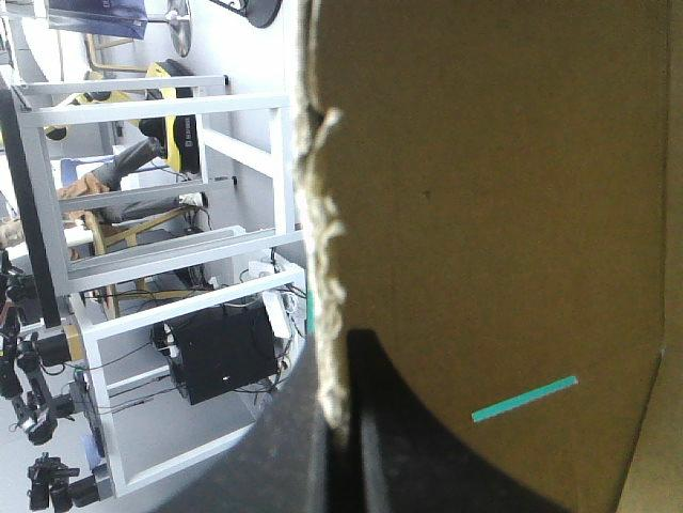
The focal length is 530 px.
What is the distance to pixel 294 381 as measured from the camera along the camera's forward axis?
9.3 cm

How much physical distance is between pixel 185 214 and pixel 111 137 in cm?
167.1

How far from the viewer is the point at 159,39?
3614 mm

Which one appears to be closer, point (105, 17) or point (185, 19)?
point (105, 17)

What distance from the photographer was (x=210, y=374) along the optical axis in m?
2.188

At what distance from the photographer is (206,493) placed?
0.063m

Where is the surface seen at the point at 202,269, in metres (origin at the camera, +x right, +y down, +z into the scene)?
(-0.871, 0.255, 3.399)

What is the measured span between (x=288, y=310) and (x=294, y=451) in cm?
222.8

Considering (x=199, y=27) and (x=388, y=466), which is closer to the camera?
(x=388, y=466)

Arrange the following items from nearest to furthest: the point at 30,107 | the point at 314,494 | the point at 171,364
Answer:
the point at 314,494, the point at 30,107, the point at 171,364

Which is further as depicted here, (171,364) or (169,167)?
(169,167)

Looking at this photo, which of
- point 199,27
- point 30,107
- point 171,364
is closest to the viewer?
point 30,107

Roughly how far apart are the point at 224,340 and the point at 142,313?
410 millimetres

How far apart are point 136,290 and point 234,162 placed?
1026 mm

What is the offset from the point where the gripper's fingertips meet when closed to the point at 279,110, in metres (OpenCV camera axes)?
(-0.226, -0.490, 1.902)

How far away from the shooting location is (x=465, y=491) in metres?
0.061

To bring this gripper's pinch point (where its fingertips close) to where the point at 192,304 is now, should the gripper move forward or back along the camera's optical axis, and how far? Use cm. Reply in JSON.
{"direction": "forward", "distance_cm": 187.3}

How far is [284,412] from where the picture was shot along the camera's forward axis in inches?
3.29

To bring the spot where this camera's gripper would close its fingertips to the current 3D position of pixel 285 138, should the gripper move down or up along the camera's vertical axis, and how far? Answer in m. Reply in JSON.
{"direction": "up", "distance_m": 0.394}

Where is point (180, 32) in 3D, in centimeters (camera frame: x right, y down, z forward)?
(-96.0, -121.2, 325.8)

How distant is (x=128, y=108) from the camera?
172.5 centimetres

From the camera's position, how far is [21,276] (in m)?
2.103

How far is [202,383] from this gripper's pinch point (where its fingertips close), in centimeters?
220.9

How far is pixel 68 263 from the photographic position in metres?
1.765

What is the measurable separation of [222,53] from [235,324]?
147.7 cm

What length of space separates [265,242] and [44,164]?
833 millimetres

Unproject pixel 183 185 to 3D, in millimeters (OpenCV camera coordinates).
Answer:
(-919, -267, 3146)
